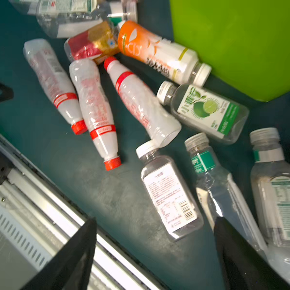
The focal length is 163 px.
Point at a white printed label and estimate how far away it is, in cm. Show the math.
Location: (170, 196)
Edges: (155, 206), (184, 190)
Span in pixels = √((184 - 155)² + (206 - 190)²) = 33 px
True span ≈ 5.5 cm
Distance = focal length · true span / span in pixels = 163 · 5.5 / 33 = 27.2 cm
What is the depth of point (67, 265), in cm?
6.7
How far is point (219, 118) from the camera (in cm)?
27.4
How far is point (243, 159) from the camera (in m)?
0.300
